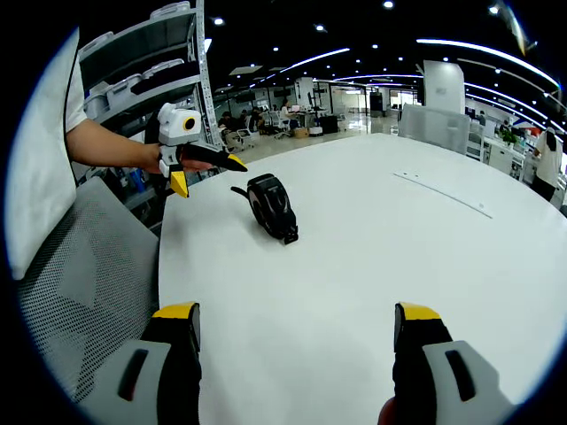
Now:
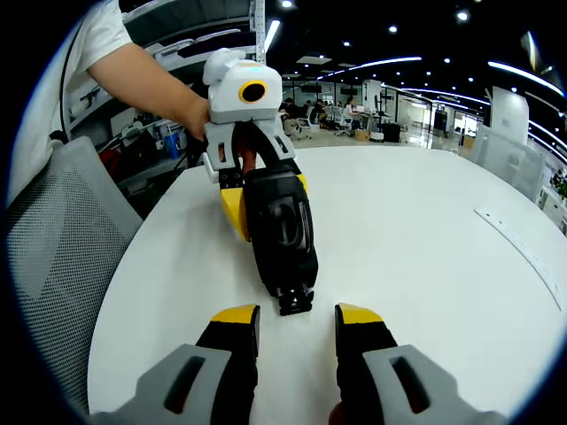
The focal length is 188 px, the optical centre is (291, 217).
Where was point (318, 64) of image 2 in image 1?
[250, 72]
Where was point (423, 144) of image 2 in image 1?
[362, 128]
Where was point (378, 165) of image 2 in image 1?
[318, 160]
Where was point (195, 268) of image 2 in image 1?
[226, 244]
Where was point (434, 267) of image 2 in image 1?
[362, 209]
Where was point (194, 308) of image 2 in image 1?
[238, 261]
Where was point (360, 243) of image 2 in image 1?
[315, 207]
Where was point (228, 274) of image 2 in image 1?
[249, 240]
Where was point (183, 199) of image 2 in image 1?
[186, 214]
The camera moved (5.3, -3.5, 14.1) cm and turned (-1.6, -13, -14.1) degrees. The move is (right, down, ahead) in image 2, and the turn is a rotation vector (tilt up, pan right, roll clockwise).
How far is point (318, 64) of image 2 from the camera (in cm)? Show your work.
In image 1: (250, 72)
Lens distortion: too large to triangulate
Depth ≈ 435.4 cm
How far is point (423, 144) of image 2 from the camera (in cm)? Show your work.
In image 1: (362, 128)
Lens distortion: too large to triangulate
Depth ≈ 351.9 cm
